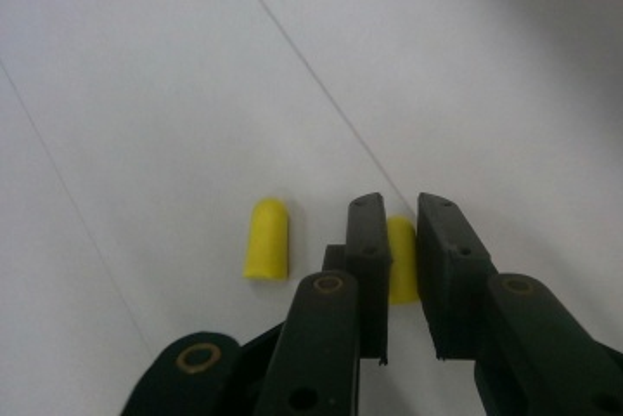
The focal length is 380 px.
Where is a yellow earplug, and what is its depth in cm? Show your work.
Location: (402, 260)
Opposite edges: (401, 217), (404, 302)
Size in pixels = √((404 - 401)² + (302 - 217)²) = 85 px
Actual size ≈ 2.2 cm
Depth = focal length · actual size / size in pixels = 380 · 2.2 / 85 = 9.8 cm
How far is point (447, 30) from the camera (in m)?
0.131
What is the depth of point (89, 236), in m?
0.124
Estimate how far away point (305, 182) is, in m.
0.124
